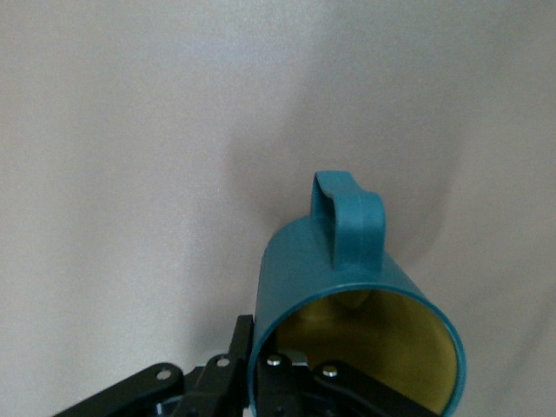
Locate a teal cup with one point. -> (347, 313)
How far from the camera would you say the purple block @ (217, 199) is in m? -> Not in view
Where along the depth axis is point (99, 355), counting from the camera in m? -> Approximately 0.227 metres
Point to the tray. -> No tray in this image
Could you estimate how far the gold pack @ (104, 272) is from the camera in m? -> Not found
